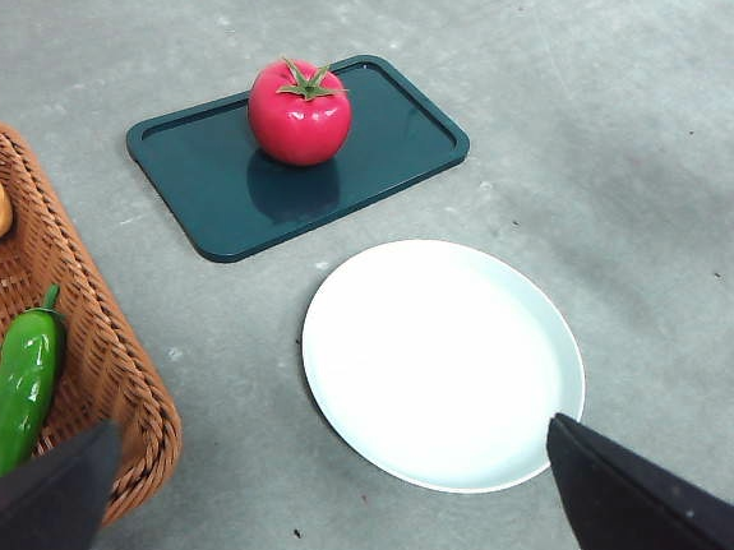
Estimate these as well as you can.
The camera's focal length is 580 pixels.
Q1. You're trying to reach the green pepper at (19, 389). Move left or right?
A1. I'm going with left.

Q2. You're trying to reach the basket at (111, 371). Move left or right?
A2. I'm going with left.

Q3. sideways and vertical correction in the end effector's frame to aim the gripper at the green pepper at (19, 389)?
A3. Shift 6.7 inches left and 3.4 inches down.

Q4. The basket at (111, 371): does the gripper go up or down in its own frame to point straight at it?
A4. It's down.

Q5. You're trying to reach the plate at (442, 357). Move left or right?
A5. I'm going with right.

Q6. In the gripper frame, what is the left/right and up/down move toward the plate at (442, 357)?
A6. Shift 2.8 inches right and 4.2 inches down.

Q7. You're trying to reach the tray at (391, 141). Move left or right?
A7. I'm going with right.

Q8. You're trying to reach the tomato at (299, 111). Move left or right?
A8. I'm going with left.

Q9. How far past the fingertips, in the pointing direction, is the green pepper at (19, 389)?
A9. 6.6 inches more.

